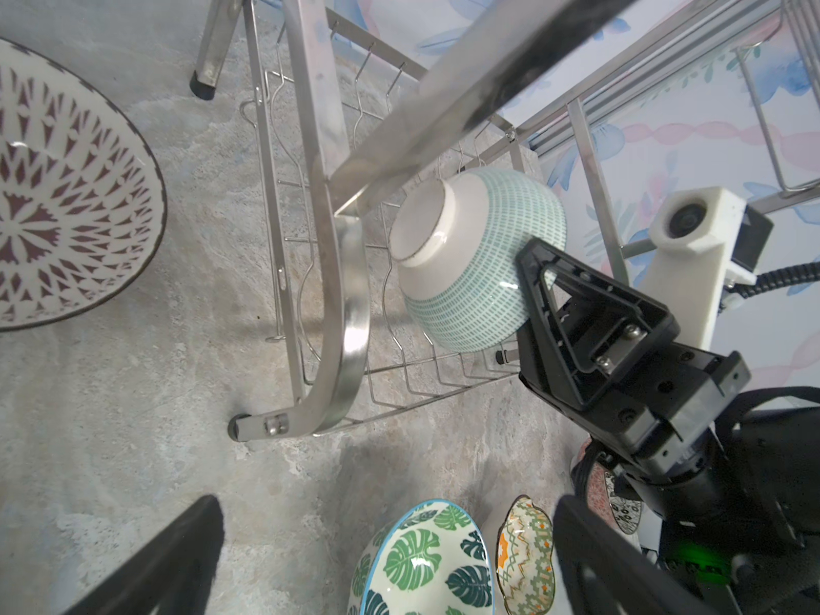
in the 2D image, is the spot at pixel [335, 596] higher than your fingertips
No.
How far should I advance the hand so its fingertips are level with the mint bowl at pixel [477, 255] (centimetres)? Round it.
11 cm.
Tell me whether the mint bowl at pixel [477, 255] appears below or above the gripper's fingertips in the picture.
Above.
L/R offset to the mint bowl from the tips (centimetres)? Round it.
5 cm right.
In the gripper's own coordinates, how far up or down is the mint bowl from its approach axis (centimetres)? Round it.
3 cm up.
